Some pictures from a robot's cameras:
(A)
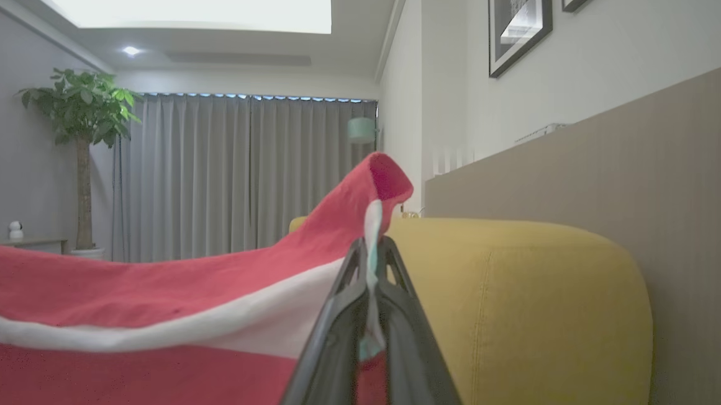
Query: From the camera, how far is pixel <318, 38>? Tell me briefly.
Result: Looks like 3.14 m.
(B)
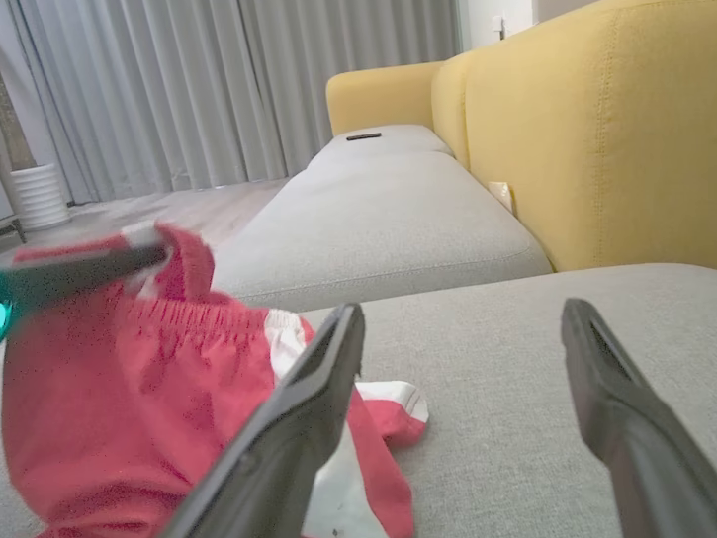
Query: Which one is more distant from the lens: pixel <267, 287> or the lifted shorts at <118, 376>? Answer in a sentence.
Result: The farther one is pixel <267, 287>.
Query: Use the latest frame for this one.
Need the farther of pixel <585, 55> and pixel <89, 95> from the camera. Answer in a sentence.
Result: Pixel <89, 95>, it's more distant.
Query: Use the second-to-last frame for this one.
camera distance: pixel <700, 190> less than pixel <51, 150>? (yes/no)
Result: Yes.
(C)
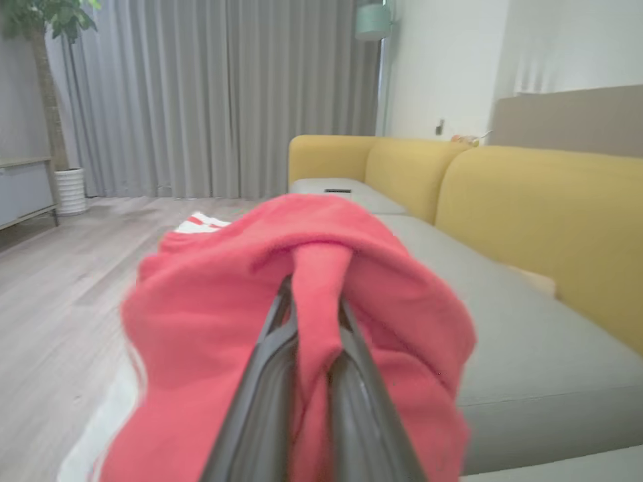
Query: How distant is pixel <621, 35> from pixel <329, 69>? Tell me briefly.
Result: 2.49 m
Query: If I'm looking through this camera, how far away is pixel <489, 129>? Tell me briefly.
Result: Roughly 1.69 m.
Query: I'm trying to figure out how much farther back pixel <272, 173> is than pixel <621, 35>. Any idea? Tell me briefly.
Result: Just about 2.29 m.
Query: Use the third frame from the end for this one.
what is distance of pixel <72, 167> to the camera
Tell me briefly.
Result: 2.96 m or so.
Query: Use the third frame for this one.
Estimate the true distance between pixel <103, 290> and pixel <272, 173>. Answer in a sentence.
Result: I'd say 2.37 m.
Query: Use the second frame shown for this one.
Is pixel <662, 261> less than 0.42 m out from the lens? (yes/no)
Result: No.
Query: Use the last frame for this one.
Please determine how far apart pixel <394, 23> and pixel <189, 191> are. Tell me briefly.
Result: Looks like 2.55 m.
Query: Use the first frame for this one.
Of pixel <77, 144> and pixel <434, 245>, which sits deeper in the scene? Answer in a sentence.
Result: It's pixel <77, 144>.
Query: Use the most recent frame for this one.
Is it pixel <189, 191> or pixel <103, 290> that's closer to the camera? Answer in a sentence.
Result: Pixel <103, 290> sits closer.
